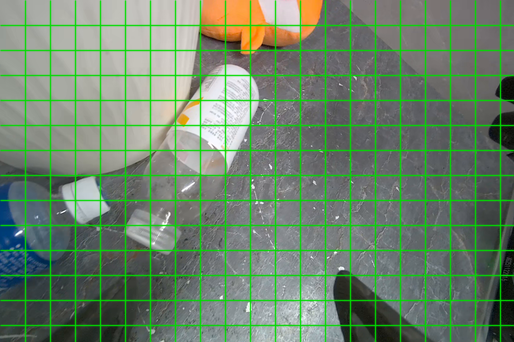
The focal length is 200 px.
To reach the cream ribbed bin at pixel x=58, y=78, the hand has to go left.
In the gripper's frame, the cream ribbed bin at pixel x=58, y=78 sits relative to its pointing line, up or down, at 8 cm up.
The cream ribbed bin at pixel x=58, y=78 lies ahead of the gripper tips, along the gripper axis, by 5 cm.
